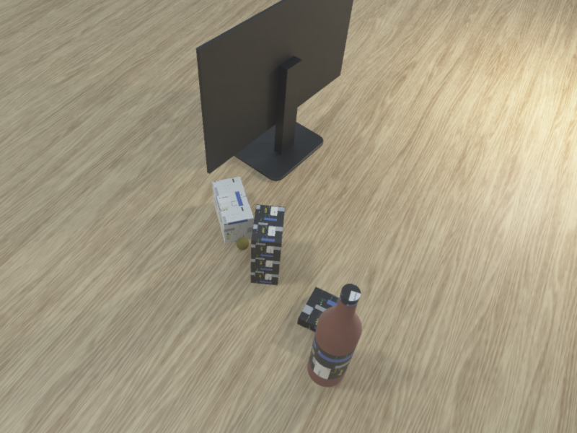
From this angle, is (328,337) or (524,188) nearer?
(328,337)

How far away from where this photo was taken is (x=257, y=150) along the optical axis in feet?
4.400

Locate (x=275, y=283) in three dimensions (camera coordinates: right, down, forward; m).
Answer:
(-0.029, 0.147, 1.087)

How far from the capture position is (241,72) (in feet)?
3.402

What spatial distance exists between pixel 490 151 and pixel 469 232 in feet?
1.070

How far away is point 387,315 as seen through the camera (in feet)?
3.496

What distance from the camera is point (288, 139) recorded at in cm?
131.8

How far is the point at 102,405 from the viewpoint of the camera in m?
0.911

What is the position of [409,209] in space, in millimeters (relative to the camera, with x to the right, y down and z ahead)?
(308, -17, 1258)

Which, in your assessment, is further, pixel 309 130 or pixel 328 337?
pixel 309 130

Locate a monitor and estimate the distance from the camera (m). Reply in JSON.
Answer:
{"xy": [268, 83], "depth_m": 1.142}

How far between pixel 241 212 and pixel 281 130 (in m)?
0.276

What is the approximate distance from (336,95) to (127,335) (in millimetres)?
941

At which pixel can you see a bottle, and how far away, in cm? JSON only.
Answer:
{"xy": [335, 339], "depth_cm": 80.9}

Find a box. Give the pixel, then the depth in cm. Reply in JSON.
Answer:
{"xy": [232, 209], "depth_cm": 112.0}

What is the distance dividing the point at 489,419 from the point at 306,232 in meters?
0.548

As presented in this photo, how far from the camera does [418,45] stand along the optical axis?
5.699 feet

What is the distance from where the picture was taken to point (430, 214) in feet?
4.108

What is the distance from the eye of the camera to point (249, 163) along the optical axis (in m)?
1.309

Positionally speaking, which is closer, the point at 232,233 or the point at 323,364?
the point at 323,364
